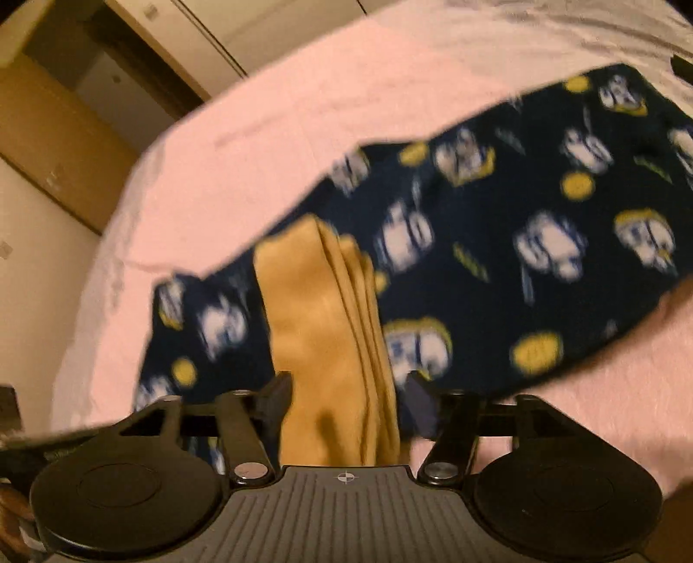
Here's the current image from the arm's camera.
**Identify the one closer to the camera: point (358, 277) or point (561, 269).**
When point (358, 277) and point (561, 269) are compared by distance to the camera, the closer is point (561, 269).

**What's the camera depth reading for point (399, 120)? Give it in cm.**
From the viewpoint of this photo, point (399, 120) is 40.3 centimeters away.

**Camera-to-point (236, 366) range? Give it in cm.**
The scene depth at point (236, 366) is 24.3 centimeters.

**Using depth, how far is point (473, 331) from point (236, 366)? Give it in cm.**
The distance separating point (473, 331) and point (236, 366) is roughly 18.0 centimeters.

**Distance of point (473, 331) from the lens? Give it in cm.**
The estimated depth of point (473, 331) from the camera is 19.9 centimeters.

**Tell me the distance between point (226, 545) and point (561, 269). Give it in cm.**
The Euclidean distance from point (226, 545) to point (561, 269) measures 22.6 centimeters.

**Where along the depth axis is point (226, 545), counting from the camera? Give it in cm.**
The distance between the camera and point (226, 545) comes out to 3.7 centimeters.

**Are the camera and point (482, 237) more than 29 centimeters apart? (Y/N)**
N

